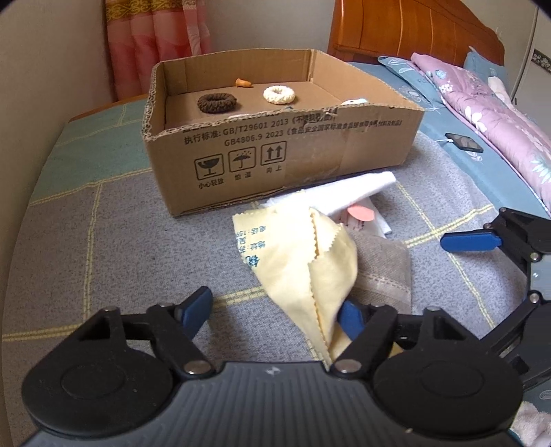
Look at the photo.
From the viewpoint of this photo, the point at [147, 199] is 208 millimeters away.
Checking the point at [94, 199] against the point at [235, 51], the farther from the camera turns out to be the point at [235, 51].
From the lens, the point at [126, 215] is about 195 millimeters away.
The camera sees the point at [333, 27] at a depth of 882 millimeters.
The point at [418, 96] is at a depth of 793 millimeters.
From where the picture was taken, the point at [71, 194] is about 208 millimeters away.
